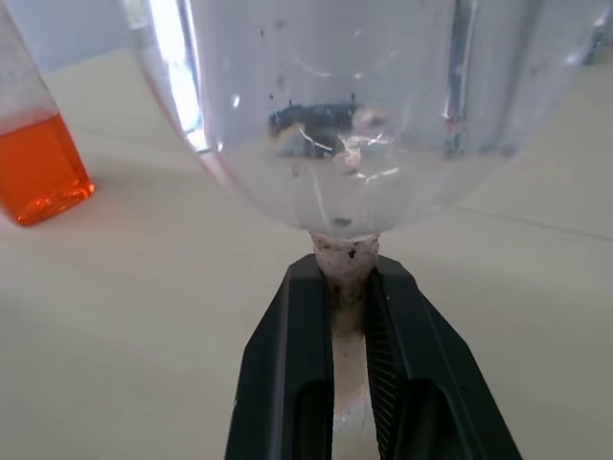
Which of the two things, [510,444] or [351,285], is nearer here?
[510,444]

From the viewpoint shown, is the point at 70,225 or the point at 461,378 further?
the point at 70,225

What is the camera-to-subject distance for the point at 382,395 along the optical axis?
0.225ft

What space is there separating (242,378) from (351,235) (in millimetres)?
34

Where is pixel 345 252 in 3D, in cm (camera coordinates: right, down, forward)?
(0.9, 0.5, 7.7)

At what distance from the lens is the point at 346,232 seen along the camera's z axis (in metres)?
0.076

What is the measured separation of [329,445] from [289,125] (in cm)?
6.0

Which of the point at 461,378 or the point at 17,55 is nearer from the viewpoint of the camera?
the point at 461,378

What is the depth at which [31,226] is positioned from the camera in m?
0.230

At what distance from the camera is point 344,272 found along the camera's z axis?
0.258 ft

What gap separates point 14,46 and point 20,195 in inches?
3.52

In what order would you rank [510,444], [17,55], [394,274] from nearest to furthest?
[510,444] → [394,274] → [17,55]

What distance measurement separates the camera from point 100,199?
24.5cm

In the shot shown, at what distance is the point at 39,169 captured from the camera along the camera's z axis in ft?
0.787

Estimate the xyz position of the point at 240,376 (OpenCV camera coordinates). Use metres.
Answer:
(-0.010, 0.024, 0.062)

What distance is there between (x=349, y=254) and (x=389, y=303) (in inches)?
0.51

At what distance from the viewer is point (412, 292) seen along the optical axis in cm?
7.3

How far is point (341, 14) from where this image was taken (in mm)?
80

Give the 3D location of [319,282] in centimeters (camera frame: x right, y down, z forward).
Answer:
(0.3, 1.0, 7.5)

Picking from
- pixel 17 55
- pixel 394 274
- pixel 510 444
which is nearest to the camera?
pixel 510 444

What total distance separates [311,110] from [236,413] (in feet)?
0.188

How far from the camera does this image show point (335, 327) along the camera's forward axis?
0.083 metres

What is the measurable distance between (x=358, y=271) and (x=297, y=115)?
0.035m
